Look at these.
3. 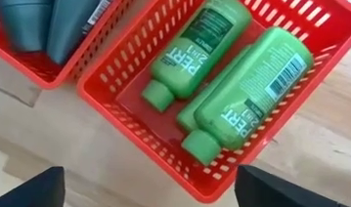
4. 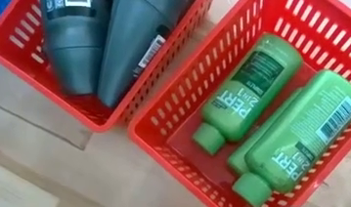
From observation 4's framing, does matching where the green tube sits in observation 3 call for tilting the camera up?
No

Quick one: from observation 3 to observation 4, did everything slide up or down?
Down

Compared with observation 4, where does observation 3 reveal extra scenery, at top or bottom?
Bottom

